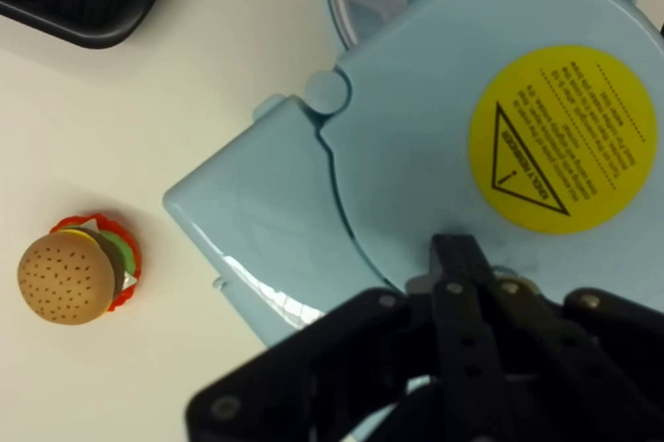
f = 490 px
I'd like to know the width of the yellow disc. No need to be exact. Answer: approximately 7 centimetres
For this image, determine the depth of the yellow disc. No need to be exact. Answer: approximately 17 centimetres
